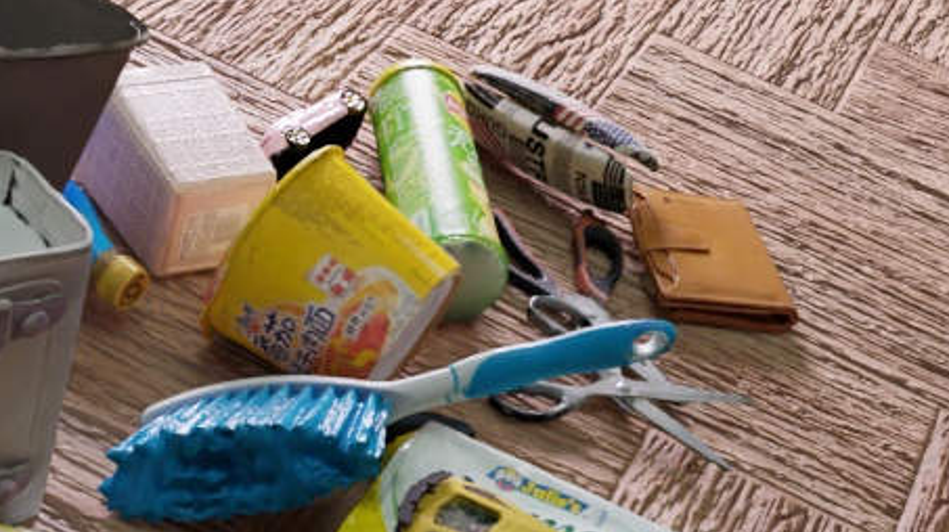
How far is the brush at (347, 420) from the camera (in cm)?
105.4
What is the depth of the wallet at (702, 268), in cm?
137.4
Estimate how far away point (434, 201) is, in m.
1.276
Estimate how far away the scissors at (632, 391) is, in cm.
122.8
